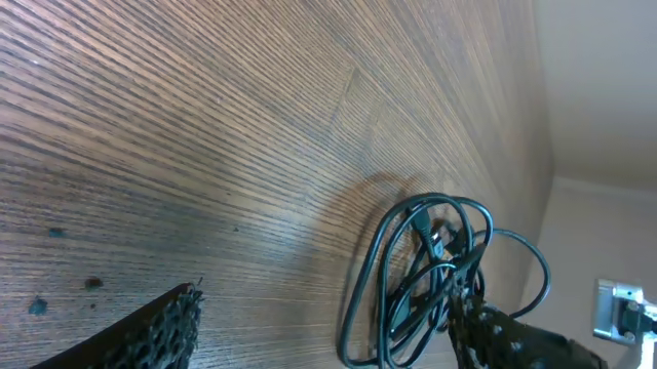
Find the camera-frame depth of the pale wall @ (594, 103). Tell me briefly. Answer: Looks like 0.587 m.
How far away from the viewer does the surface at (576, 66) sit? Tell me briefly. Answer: That's 0.522 m.
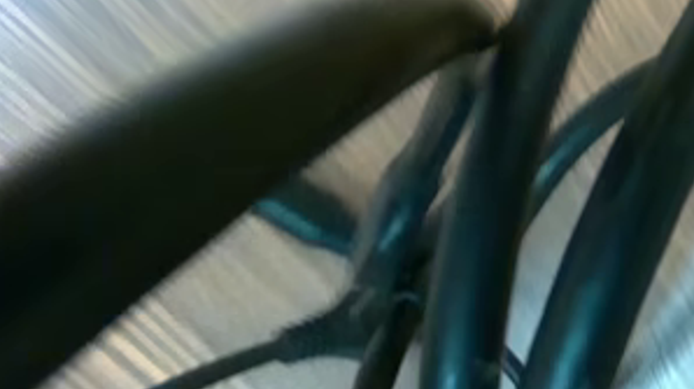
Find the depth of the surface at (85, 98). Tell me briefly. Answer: Looks like 0.204 m.
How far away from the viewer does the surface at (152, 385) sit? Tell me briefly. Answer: That's 0.236 m.
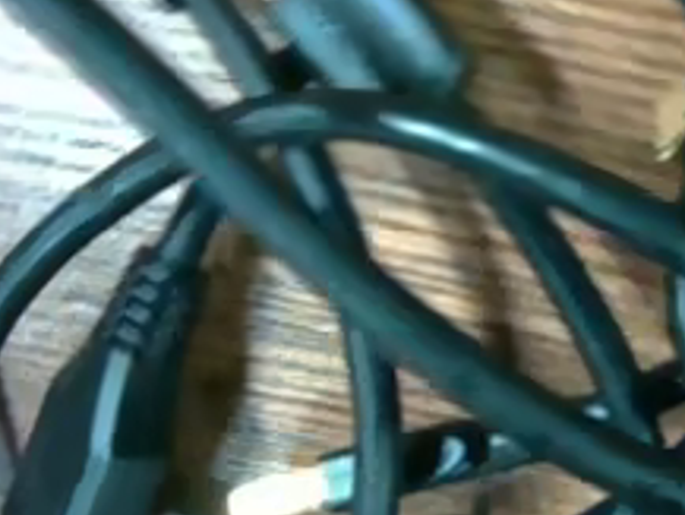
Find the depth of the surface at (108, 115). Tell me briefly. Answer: Looks like 0.144 m.
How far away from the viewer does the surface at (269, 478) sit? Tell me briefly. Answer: That's 0.147 m.
